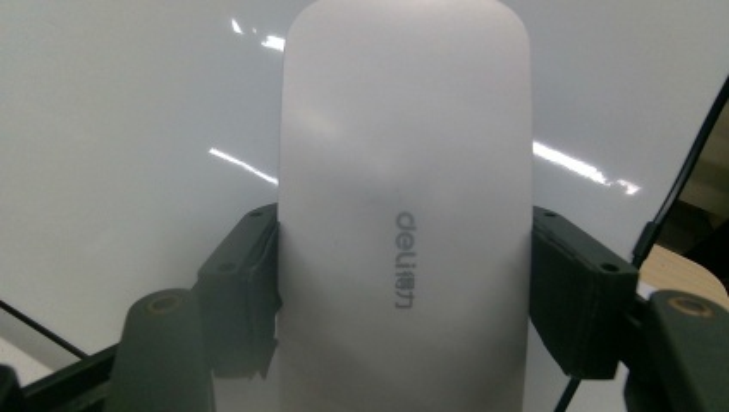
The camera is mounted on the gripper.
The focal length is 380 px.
Q: Give me the depth of the surface at (406, 393). Round it.
A: About 0.09 m.
Q: distance the surface at (439, 145) and the surface at (263, 302)
Round it.
A: About 0.05 m.
Q: What is the distance between the camera and the surface at (329, 304)? Round it.
A: About 0.09 m.
